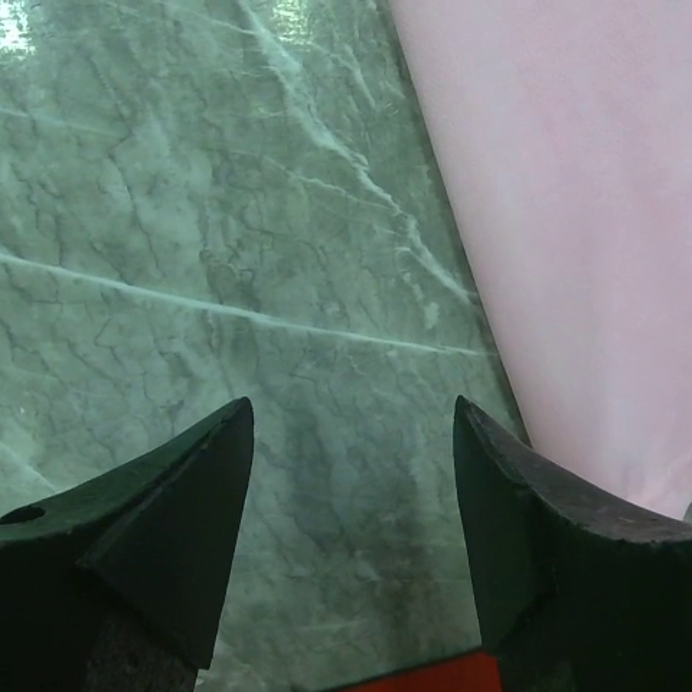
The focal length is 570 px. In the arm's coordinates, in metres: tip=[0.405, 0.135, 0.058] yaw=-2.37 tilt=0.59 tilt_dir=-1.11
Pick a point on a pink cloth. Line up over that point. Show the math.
Pink cloth: at (626, 144)
Going straight down, the gripper lands at: (329, 356)
Offset right in the picture ≈ 0.100 m
Offset up in the picture ≈ 0.067 m
Picture right, in the arm's axes = (cos(yaw), sin(yaw)) = (cos(-2.37), sin(-2.37)) = (-0.717, -0.697)
Picture up, in the arm's axes = (-sin(yaw), cos(yaw)) = (0.697, -0.717)
Move = offset right × picture right + offset up × picture up = 0.100 × (-0.717, -0.697) + 0.067 × (0.697, -0.717) = (-0.025, -0.118) m
Goal = tip + move = (0.405, 0.135) + (-0.025, -0.118) = (0.380, 0.017) m
Distance to move = √((-0.025)² + (-0.118)²) = 0.121 m
Lined up before the move (within 0.02 m)? 0.121 ≥ 0.02, so no
